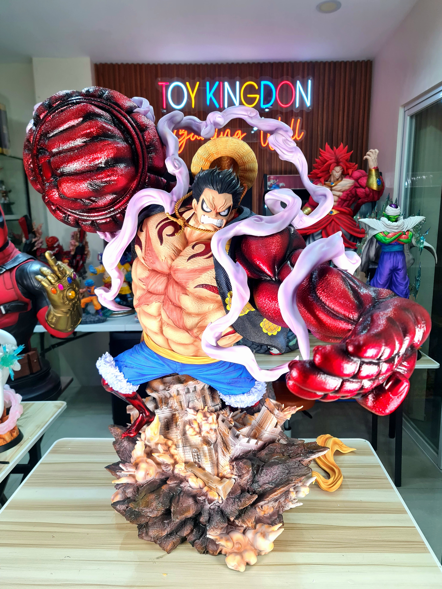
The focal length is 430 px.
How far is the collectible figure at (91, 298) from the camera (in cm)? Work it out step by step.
Endpoints: (88, 279), (99, 314)
Real size ≈ 25.4 cm
Apparent size = √((99 - 88)² + (314 - 279)²) = 37 px
Depth = focal length · real size / apparent size = 430 · 25.4 / 37 = 295.2 cm
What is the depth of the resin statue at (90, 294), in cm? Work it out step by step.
Endpoints: (87, 279), (98, 314)
Real size ≈ 25.2 cm
Apparent size = √((98 - 87)² + (314 - 279)²) = 37 px
Depth = focal length · real size / apparent size = 430 · 25.2 / 37 = 292.9 cm
